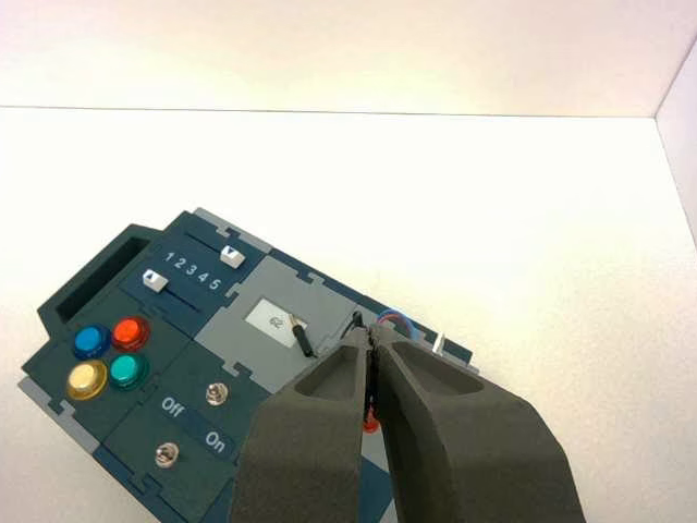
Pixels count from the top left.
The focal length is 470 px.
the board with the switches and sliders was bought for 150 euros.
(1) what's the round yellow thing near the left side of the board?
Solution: it's a yellow push button.
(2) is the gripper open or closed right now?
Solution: the gripper looks closed, with its two fingers together at the tips.
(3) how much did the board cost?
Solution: 150 euros
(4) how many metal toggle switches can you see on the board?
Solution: there are two metal toggle switches in view.
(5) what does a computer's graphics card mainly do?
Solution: it mainly renders the images that get shown on the screen.
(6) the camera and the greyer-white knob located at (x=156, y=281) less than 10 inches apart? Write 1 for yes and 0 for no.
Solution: 0
